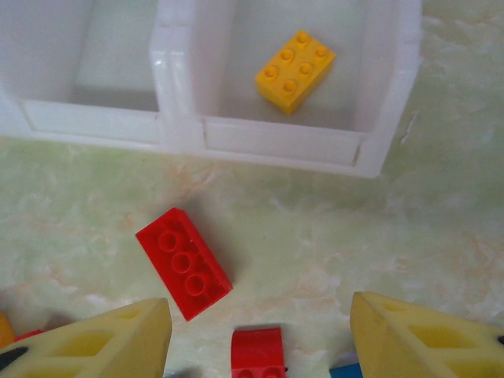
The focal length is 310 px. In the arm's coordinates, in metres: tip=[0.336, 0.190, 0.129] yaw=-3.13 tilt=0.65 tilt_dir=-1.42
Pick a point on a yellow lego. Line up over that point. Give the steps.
Yellow lego: at (302, 64)
Where the gripper would land: (278, 279)
Error right in the picture: about 0.023 m
Error up in the picture: about 0.138 m
Picture right, in the arm's axes = (cos(yaw), sin(yaw)) = (cos(-3.13), sin(-3.13)) = (-1.000, -0.012)
Picture up, in the arm's axes = (-sin(yaw), cos(yaw)) = (0.012, -1.000)
Move = error right * picture right + error up * picture up = 0.023 * (-1.000, -0.012) + 0.138 * (0.012, -1.000) = (-0.021, -0.138) m
Target = tip + move = (0.336, 0.190) + (-0.021, -0.138) = (0.315, 0.052) m
Distance to move = sqrt((-0.021)^2 + (-0.138)^2) = 0.140 m
Already lined up (within 0.02 m)? 0.140 >= 0.02, so no
